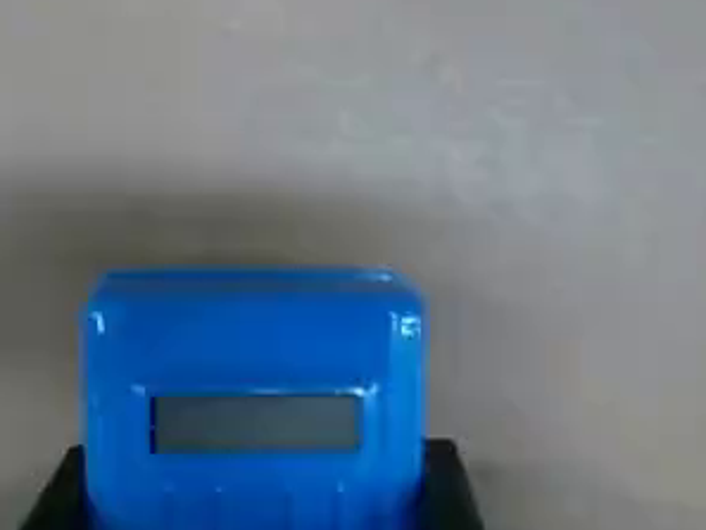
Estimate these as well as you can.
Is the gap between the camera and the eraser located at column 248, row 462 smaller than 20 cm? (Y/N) Y.
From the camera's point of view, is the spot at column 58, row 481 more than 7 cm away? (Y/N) Y.
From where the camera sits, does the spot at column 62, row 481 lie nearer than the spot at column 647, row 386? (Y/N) Y.
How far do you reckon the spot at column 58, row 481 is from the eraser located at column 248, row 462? Roughly 2.9 cm.
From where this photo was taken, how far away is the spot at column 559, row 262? Roughly 17.4 cm.
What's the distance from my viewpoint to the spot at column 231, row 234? Roughly 16.9 cm.
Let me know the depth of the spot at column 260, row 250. Roughly 17.0 cm.
